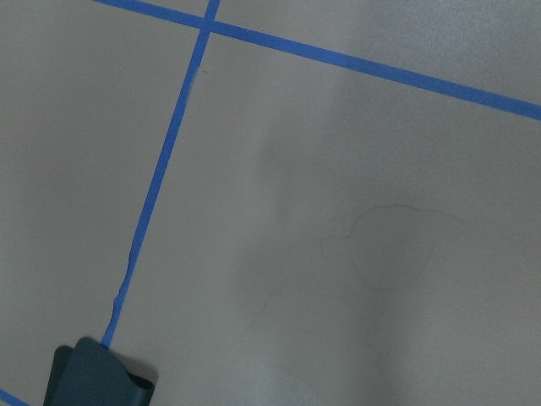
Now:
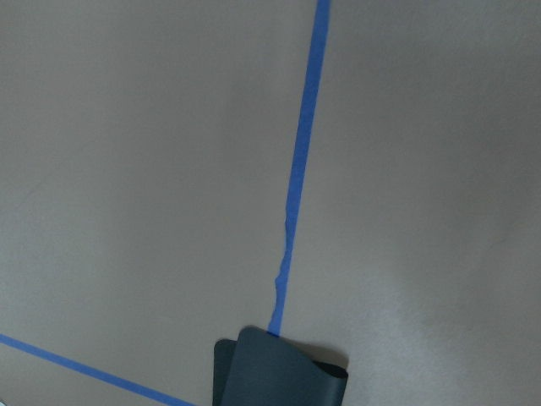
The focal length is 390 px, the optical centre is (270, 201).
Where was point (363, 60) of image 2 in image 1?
[202, 142]
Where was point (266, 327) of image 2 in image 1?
[100, 339]
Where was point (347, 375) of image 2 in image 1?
[153, 387]
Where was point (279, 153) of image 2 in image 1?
[134, 197]
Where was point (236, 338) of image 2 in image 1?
[73, 346]
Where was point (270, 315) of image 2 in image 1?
[105, 329]
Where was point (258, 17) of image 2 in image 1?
[136, 96]
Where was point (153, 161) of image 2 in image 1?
[39, 186]
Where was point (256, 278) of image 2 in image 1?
[99, 296]
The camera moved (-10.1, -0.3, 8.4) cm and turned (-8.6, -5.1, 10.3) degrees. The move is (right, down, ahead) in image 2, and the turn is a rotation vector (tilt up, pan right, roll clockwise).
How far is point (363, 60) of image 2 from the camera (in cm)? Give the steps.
Match in image 1: (202, 142)
Lens distortion: small
Without the rotation = (202, 142) rotated by (8.6, 5.1, -10.3) degrees = (221, 92)
Shift in x = 221 − 363 = -142 px
Pixels from centre = 221 − 270 = -49 px
Depth = (focal length × move right − pixels from centre × move ahead) / shift = (390 × (-10.1) − (-49) × 8.4) / (-142) = (-3939 − (-411.6)) / (-142) = -3527.4 / (-142) = 24.8 cm
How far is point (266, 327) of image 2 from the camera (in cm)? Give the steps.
Match in image 1: (100, 339)
Lens distortion: small
Without the rotation = (100, 339) rotated by (8.6, 5.1, -10.3) degrees = (166, 296)
Shift in x = 166 − 266 = -100 px
Pixels from centre = 166 − 270 = -104 px
Depth = (focal length × move right − pixels from centre × move ahead) / shift = (390 × (-10.1) − (-104) × 8.4) / (-100) = (-3939 − (-873.6)) / (-100) = -3065.4 / (-100) = 30.7 cm
